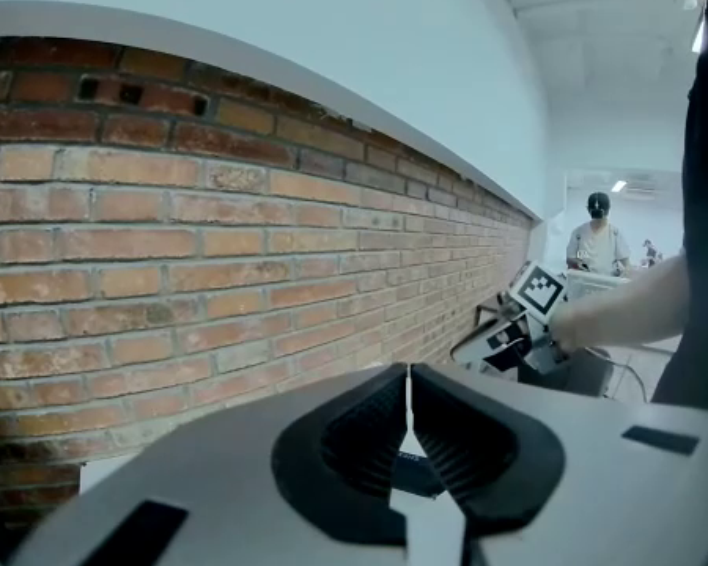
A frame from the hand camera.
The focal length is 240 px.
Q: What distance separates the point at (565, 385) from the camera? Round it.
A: From the lens, the point at (565, 385) is about 29 inches away.
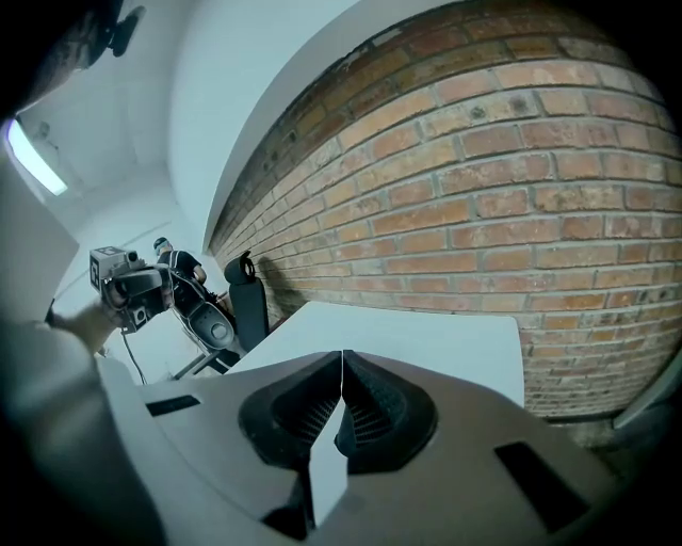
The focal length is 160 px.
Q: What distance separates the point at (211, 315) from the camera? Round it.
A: From the lens, the point at (211, 315) is about 50 inches away.
